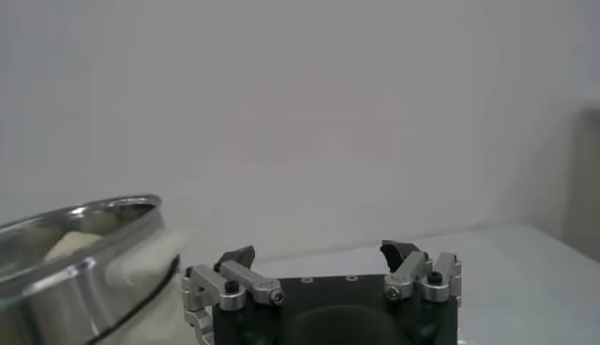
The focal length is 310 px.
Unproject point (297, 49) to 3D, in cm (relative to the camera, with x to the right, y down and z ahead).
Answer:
(-1.0, -21.9, 53.5)

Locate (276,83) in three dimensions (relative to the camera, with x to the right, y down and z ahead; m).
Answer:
(-0.048, -0.163, 0.549)

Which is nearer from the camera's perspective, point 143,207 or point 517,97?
point 143,207

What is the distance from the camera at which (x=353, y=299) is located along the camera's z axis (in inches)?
5.60

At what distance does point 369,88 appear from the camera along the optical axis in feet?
1.809

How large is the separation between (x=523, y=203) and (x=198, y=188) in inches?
24.99

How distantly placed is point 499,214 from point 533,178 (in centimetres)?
9.2

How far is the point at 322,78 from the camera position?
54.7 centimetres

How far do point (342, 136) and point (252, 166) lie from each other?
177mm

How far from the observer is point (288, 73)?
1.786ft

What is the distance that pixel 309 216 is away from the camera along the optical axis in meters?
0.608

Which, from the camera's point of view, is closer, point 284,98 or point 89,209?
point 89,209

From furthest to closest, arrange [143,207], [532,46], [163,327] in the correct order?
[532,46]
[143,207]
[163,327]

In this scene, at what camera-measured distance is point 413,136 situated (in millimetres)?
572

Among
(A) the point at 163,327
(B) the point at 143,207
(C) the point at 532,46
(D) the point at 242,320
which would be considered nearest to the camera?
(D) the point at 242,320

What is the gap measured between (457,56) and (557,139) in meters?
0.251

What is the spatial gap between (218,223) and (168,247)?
33.1 cm

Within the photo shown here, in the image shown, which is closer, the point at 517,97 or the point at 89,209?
the point at 89,209

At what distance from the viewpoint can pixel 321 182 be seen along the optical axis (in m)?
0.592

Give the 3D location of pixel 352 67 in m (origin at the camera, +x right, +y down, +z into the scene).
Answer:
(0.087, -0.189, 0.543)

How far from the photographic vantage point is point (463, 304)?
0.414m

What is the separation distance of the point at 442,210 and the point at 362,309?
534 mm

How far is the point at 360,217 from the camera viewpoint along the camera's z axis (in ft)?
1.998
